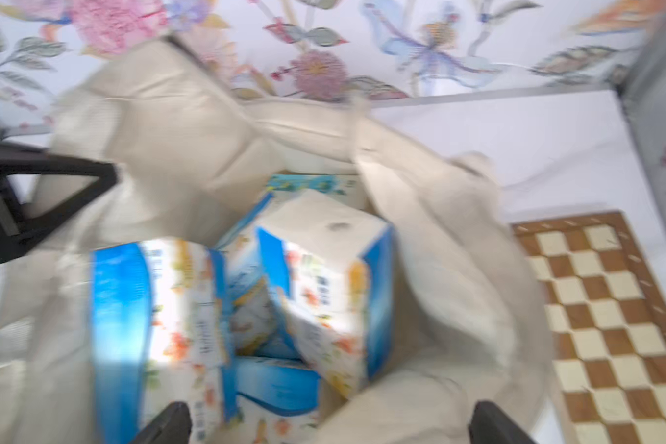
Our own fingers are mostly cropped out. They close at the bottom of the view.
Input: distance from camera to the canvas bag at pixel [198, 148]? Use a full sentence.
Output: The camera is 29.1 cm from the canvas bag at pixel [198, 148].
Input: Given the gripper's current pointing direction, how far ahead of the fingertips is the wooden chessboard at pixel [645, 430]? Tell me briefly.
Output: Looks like 13.1 cm.
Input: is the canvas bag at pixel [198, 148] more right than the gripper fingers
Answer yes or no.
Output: No
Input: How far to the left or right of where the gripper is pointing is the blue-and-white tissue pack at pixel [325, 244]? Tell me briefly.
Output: That's 0.4 cm left.
